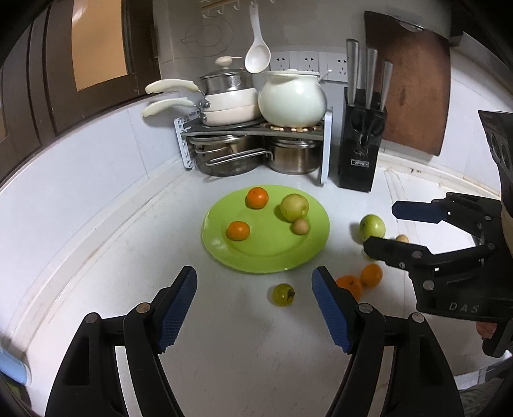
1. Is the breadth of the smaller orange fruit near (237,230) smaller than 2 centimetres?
No.
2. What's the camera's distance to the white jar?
33.1 centimetres.
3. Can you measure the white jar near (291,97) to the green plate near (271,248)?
28.8 centimetres.
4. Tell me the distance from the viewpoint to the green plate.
30.7 centimetres.
